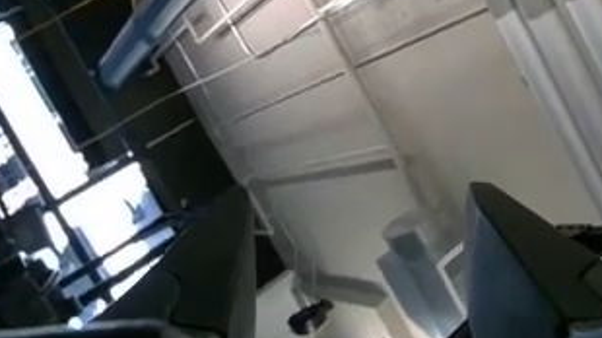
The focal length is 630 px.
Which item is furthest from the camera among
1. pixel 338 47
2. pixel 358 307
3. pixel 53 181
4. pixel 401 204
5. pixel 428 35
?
pixel 358 307

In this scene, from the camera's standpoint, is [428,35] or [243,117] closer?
[428,35]

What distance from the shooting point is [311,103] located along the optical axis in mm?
3732

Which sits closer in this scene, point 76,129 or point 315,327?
point 76,129

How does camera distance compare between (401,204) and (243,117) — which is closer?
(401,204)

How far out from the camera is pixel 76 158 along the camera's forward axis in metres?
4.348

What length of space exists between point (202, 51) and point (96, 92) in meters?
0.821

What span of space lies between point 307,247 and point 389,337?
2.879 ft

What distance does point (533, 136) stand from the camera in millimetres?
2529

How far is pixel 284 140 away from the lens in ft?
13.894

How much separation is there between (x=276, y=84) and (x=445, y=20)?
1540 millimetres

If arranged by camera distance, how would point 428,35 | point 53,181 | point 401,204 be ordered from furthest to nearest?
point 53,181, point 401,204, point 428,35

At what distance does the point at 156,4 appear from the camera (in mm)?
2963

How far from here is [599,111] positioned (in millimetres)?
1752

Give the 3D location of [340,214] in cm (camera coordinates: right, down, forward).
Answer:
(25.9, 29.0, 416.9)

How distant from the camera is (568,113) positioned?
71.40 inches

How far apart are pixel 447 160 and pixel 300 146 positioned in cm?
130.5

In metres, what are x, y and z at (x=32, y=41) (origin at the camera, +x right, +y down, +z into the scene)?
(-1.856, -0.878, 4.250)

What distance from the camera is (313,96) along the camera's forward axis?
3694mm

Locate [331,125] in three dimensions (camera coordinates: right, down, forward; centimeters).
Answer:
(17.6, -26.2, 370.9)

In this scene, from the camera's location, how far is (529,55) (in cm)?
181.4

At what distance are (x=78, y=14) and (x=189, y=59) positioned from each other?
850 millimetres

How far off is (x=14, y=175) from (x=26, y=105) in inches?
18.81
